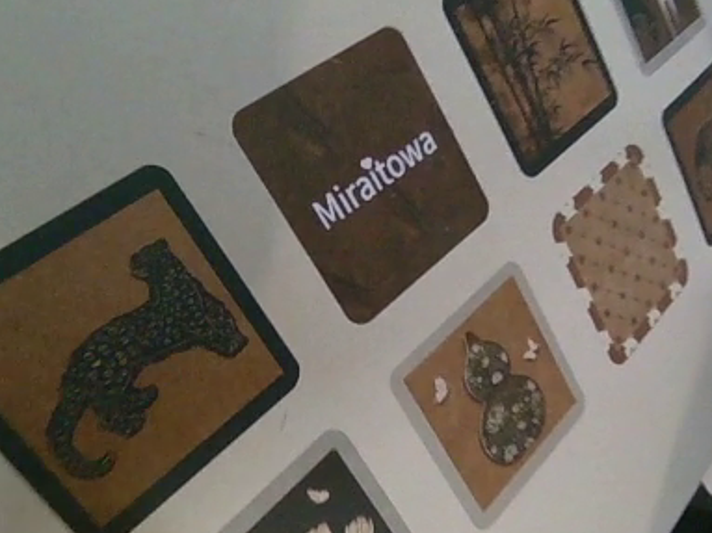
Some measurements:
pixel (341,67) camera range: 12.4 centimeters
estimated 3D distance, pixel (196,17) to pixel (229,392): 5.5 centimeters
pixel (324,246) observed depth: 12.0 centimeters
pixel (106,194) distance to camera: 10.2 centimeters
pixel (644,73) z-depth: 17.2 centimeters
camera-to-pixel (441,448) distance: 13.0 centimeters
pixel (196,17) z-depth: 11.1 centimeters
